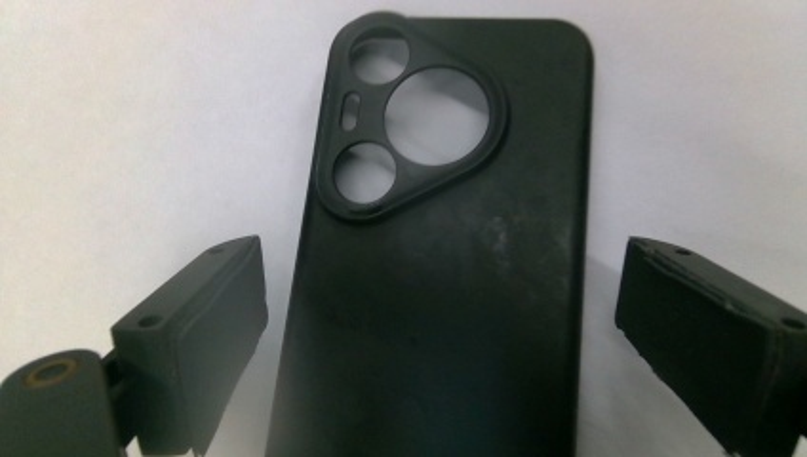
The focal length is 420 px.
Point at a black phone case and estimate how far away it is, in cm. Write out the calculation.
Location: (429, 358)
Endpoints: (301, 232), (582, 246)
Apparent span = √((582 - 301)² + (246 - 232)²) = 281 px
Physical span ≈ 7.7 cm
Depth = focal length · physical span / apparent span = 420 · 7.7 / 281 = 11.5 cm
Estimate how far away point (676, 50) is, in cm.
12.0
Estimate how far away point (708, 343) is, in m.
0.067
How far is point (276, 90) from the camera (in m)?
0.139
